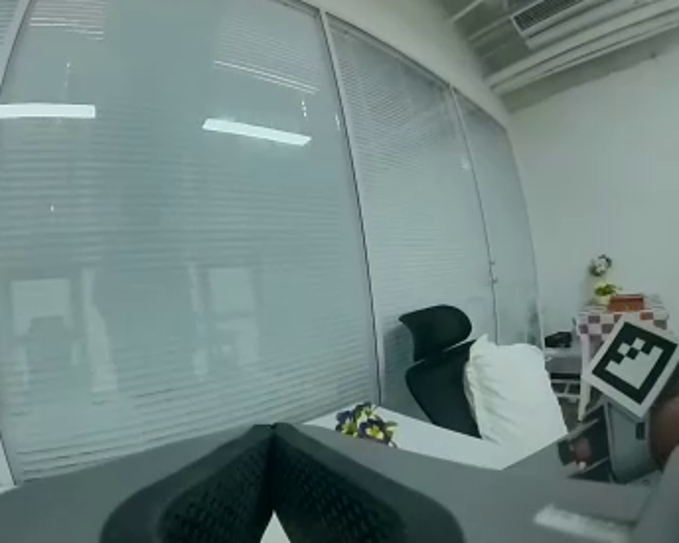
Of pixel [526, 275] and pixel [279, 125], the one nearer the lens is pixel [279, 125].
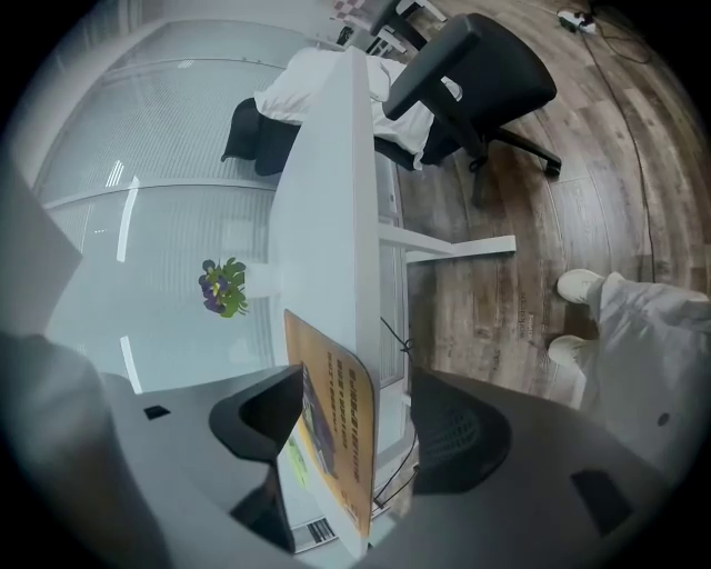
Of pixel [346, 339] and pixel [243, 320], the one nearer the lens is pixel [346, 339].
